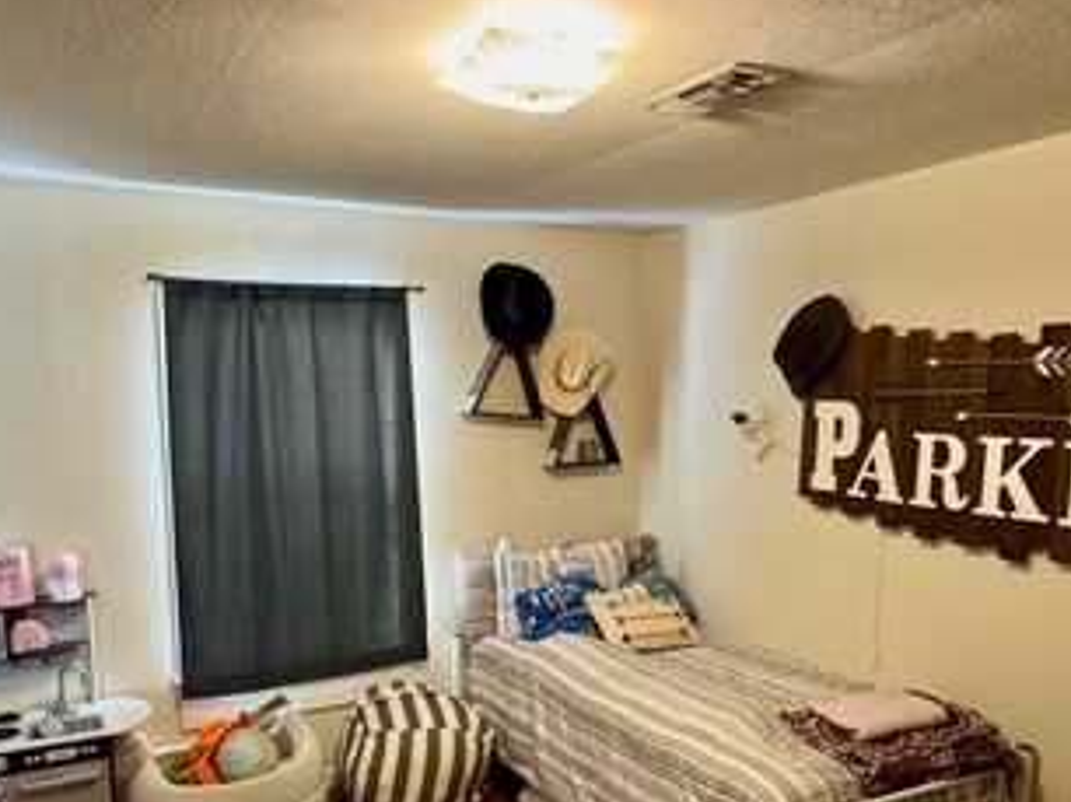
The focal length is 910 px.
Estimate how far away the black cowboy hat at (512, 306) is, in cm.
386.1
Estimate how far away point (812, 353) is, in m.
3.239
